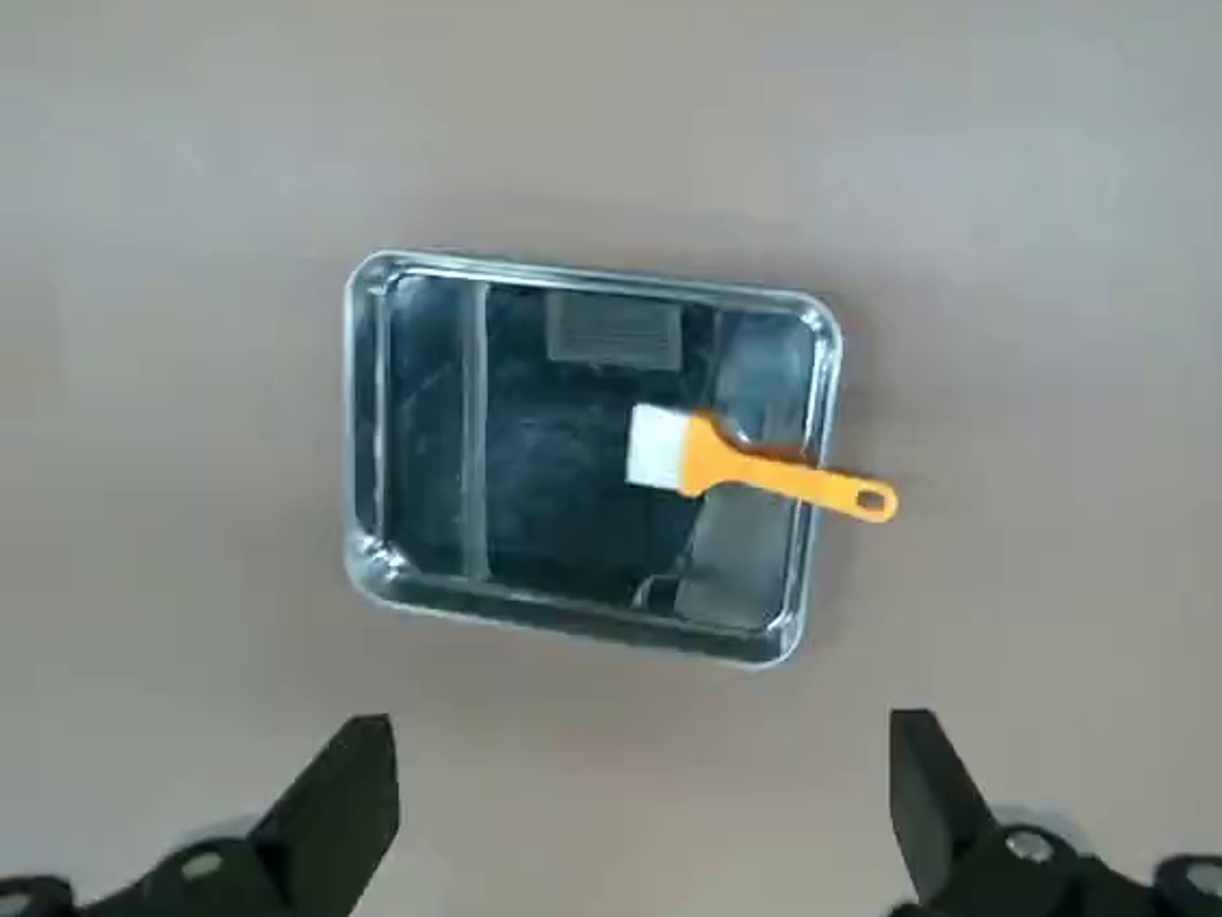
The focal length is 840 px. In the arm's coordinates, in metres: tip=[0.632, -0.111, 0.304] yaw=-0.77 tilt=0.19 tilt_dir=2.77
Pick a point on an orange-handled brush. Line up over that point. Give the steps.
Orange-handled brush: at (677, 451)
Spot straight below the gripper: (781, 418)
Offset right in the image ≈ -0.056 m
Offset up in the image ≈ -0.020 m
Image right, in the arm's axes = (cos(yaw), sin(yaw)) = (cos(-0.77), sin(-0.77)) = (0.718, -0.696)
Image up, in the arm's axes = (-sin(yaw), cos(yaw)) = (0.696, 0.718)
Move = offset right · image right + offset up · image up = -0.056 · (0.718, -0.696) + (-0.020) · (0.696, 0.718) = (-0.054, 0.025) m
Goal = tip + move = (0.632, -0.111) + (-0.054, 0.025) = (0.578, -0.086) m
Distance to move = √((-0.054)² + 0.025²) = 0.060 m
Lined up before the move (within 0.02 m)? 0.060 ≥ 0.02, so no
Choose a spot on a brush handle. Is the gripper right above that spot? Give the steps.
Brush handle: at (869, 499)
Spot straight below the gripper: (781, 418)
Offset right in the image ≈ 0.047 m
Offset up in the image ≈ -0.042 m
Image right, in the arm's axes = (cos(yaw), sin(yaw)) = (cos(-0.77), sin(-0.77)) = (0.718, -0.696)
Image up, in the arm's axes = (-sin(yaw), cos(yaw)) = (0.696, 0.718)
Move = offset right · image right + offset up · image up = 0.047 · (0.718, -0.696) + (-0.042) · (0.696, 0.718) = (0.005, -0.063) m
Goal = tip + move = (0.632, -0.111) + (0.005, -0.063) = (0.637, -0.174) m
Distance to move = √(0.005² + (-0.063)²) = 0.063 m
Lined up (within 0.02 m)? 0.063 ≥ 0.02, so no
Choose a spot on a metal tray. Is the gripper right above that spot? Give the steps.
Metal tray: at (499, 376)
Spot straight below the gripper: (781, 418)
Offset right in the image ≈ -0.156 m
Offset up in the image ≈ 0.020 m
Image right, in the arm's axes = (cos(yaw), sin(yaw)) = (cos(-0.77), sin(-0.77)) = (0.718, -0.696)
Image up, in the arm's axes = (-sin(yaw), cos(yaw)) = (0.696, 0.718)
Move = offset right · image right + offset up · image up = -0.156 · (0.718, -0.696) + 0.020 · (0.696, 0.718) = (-0.098, 0.123) m
Goal = tip + move = (0.632, -0.111) + (-0.098, 0.123) = (0.534, 0.012) m
Distance to move = √((-0.098)² + 0.123²) = 0.157 m
Lined up (within 0.02 m)? 0.157 ≥ 0.02, so no
